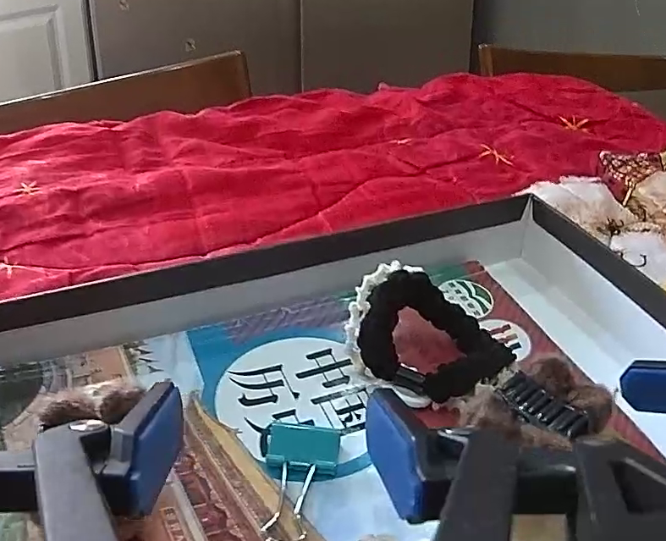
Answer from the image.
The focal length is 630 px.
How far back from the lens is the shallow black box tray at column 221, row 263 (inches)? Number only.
11.1
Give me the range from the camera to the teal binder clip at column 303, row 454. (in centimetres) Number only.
22.3
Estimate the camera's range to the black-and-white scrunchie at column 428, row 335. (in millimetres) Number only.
282
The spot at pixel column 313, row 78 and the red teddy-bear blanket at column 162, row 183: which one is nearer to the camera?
red teddy-bear blanket at column 162, row 183
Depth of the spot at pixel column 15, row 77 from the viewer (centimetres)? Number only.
145.3
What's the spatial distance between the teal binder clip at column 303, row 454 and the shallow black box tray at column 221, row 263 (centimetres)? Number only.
9.9
